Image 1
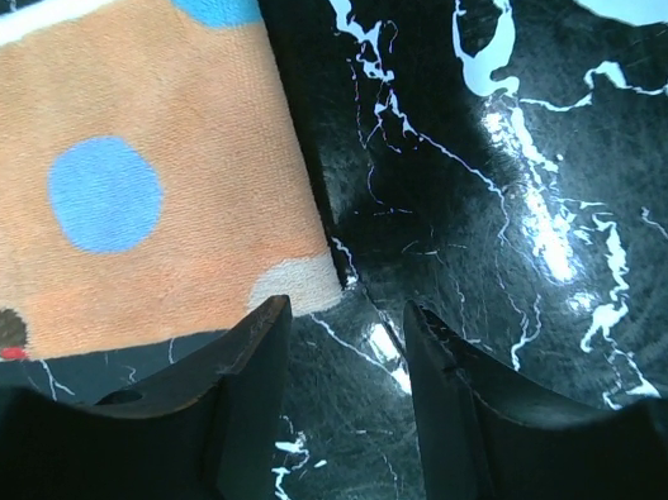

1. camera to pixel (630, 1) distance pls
147 mm
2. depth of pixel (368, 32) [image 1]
164 mm
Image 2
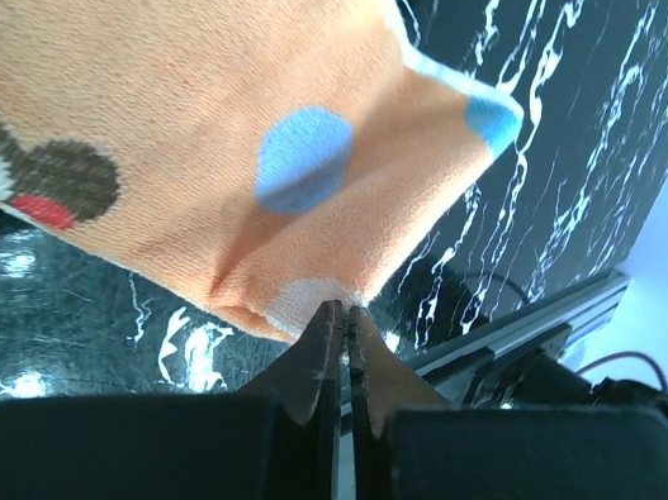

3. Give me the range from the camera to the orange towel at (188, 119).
145 mm
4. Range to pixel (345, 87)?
174 mm
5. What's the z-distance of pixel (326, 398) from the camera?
78 mm
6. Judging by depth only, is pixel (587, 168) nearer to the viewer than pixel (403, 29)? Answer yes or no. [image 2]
no
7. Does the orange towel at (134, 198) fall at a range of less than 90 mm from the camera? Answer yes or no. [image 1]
no
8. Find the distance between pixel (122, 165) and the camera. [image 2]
139 mm
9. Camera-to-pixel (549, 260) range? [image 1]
175 mm
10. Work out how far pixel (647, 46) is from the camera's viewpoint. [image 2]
371 mm
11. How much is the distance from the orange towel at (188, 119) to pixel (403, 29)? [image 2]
91 mm
